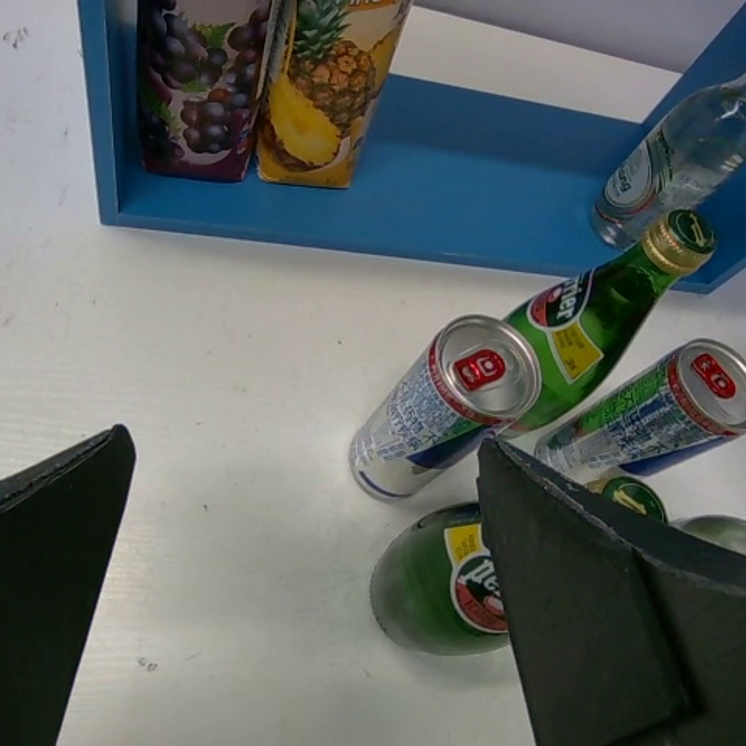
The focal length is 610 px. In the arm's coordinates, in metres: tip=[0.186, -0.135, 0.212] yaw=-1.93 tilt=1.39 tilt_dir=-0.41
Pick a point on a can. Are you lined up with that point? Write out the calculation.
Can: at (473, 381)
Where the gripper would land if lowered vertically: (208, 586)
Offset right in the picture ≈ 0.091 m
Offset up in the picture ≈ 0.070 m
Picture right, in the arm's axes = (cos(yaw), sin(yaw)) = (cos(-1.93), sin(-1.93)) = (-0.352, -0.936)
Picture up, in the arm's axes = (-sin(yaw), cos(yaw)) = (0.936, -0.352)
Move = offset right · picture right + offset up · picture up = 0.091 · (-0.352, -0.936) + 0.070 · (0.936, -0.352) = (0.033, -0.110) m
Target = tip + move = (0.186, -0.135) + (0.033, -0.110) = (0.219, -0.245) m
Distance to move = √(0.033² + (-0.110)²) = 0.115 m
Lined up (within 0.02 m)? 0.115 ≥ 0.02, so no
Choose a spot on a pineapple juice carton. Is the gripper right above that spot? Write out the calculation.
Pineapple juice carton: at (334, 45)
Where the gripper would land if lowered vertically: (208, 586)
Offset right in the picture ≈ 0.027 m
Offset up in the picture ≈ 0.276 m
Picture right, in the arm's axes = (cos(yaw), sin(yaw)) = (cos(-1.93), sin(-1.93)) = (-0.352, -0.936)
Picture up, in the arm's axes = (-sin(yaw), cos(yaw)) = (0.936, -0.352)
Move = offset right · picture right + offset up · picture up = 0.027 · (-0.352, -0.936) + 0.276 · (0.936, -0.352) = (0.249, -0.122) m
Target = tip + move = (0.186, -0.135) + (0.249, -0.122) = (0.435, -0.257) m
Distance to move = √(0.249² + (-0.122)²) = 0.277 m
Lined up (within 0.02 m)? 0.277 ≥ 0.02, so no
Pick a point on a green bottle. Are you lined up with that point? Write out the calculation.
Green bottle: at (434, 583)
Where the gripper would land if lowered vertically: (208, 586)
Offset right in the picture ≈ 0.087 m
Offset up in the picture ≈ -0.009 m
Picture right, in the arm's axes = (cos(yaw), sin(yaw)) = (cos(-1.93), sin(-1.93)) = (-0.352, -0.936)
Picture up, in the arm's axes = (-sin(yaw), cos(yaw)) = (0.936, -0.352)
Move = offset right · picture right + offset up · picture up = 0.087 · (-0.352, -0.936) + (-0.009) · (0.936, -0.352) = (-0.039, -0.078) m
Target = tip + move = (0.186, -0.135) + (-0.039, -0.078) = (0.147, -0.213) m
Distance to move = √((-0.039)² + (-0.078)²) = 0.087 m
Lined up (within 0.02 m)? 0.087 ≥ 0.02, so no
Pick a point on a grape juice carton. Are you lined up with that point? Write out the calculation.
Grape juice carton: at (199, 47)
Where the gripper would land if lowered vertically: (208, 586)
Offset right in the picture ≈ -0.047 m
Offset up in the picture ≈ 0.259 m
Picture right, in the arm's axes = (cos(yaw), sin(yaw)) = (cos(-1.93), sin(-1.93)) = (-0.352, -0.936)
Picture up, in the arm's axes = (-sin(yaw), cos(yaw)) = (0.936, -0.352)
Move = offset right · picture right + offset up · picture up = -0.047 · (-0.352, -0.936) + 0.259 · (0.936, -0.352) = (0.259, -0.047) m
Target = tip + move = (0.186, -0.135) + (0.259, -0.047) = (0.445, -0.182) m
Distance to move = √(0.259² + (-0.047)²) = 0.263 m
Lined up (within 0.02 m)? 0.263 ≥ 0.02, so no
